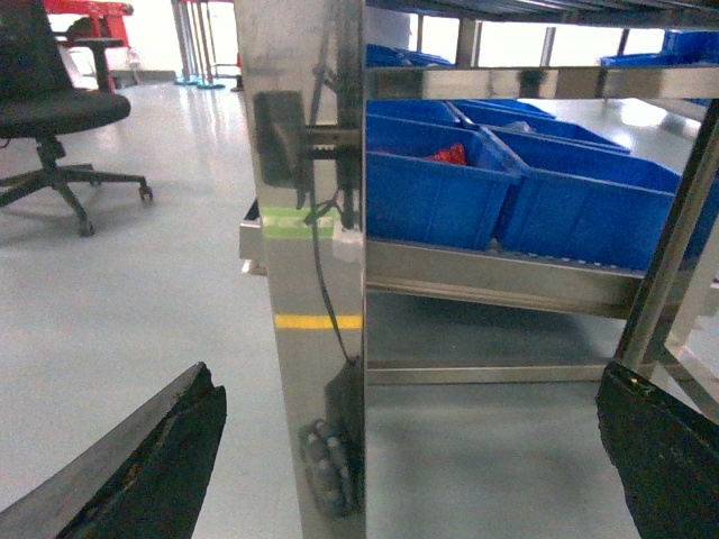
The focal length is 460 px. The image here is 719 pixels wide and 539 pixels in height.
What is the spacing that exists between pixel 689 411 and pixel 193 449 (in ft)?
0.295

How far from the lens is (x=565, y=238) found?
2.953ft

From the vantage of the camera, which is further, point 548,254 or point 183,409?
point 548,254

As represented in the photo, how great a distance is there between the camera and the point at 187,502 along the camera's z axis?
0.084 meters

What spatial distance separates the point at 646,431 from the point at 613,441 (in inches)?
0.49

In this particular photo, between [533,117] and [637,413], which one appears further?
[533,117]

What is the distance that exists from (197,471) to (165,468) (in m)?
0.013

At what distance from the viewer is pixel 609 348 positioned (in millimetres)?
1120

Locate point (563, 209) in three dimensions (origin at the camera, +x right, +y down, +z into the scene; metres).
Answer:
(0.370, -0.137, 0.862)

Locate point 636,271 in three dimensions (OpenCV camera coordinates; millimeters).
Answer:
(547, -21, 924)

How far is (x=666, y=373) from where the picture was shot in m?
0.851

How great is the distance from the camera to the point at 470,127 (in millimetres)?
1186

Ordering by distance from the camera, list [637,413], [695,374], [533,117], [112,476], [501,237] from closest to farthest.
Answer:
[112,476]
[637,413]
[695,374]
[501,237]
[533,117]

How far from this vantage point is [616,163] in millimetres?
1139

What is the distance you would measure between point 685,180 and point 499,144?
34.9 cm

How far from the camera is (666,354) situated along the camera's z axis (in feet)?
2.649

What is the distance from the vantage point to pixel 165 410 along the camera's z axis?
78mm

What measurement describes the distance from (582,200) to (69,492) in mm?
923

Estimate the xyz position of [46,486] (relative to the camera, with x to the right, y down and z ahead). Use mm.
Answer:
(-46, 30, 65)

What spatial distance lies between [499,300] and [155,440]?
89.1 cm

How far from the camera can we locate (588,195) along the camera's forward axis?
84.7 centimetres

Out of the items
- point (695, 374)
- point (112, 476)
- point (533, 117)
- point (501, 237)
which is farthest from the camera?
point (533, 117)

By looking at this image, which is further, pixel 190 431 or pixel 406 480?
pixel 406 480
